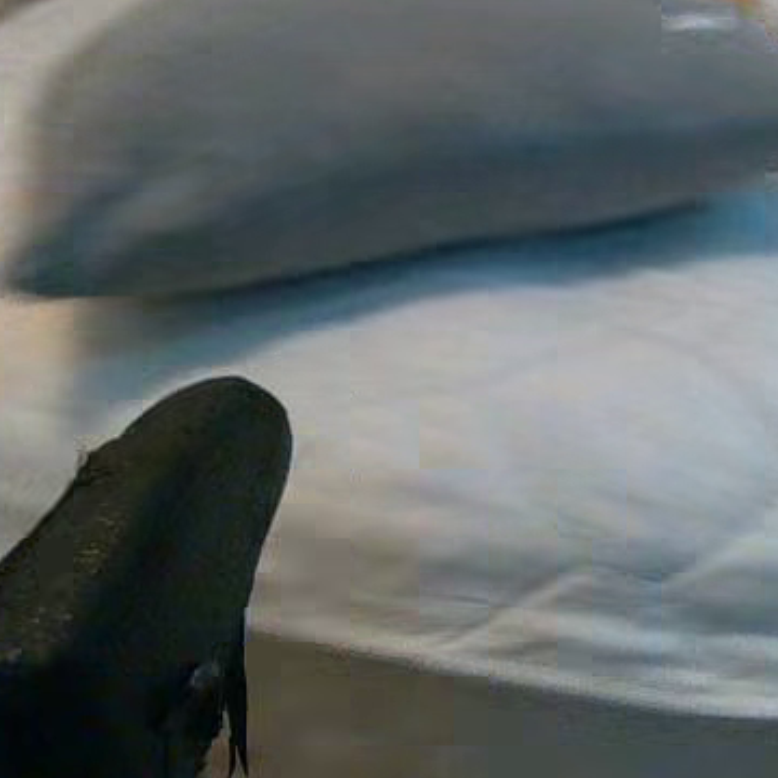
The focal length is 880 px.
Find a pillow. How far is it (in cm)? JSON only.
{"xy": [327, 106], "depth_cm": 36.3}
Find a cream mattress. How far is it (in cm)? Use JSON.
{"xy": [562, 474], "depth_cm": 36.4}
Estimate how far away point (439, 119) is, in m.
0.37
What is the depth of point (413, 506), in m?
0.36
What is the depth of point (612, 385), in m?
0.38
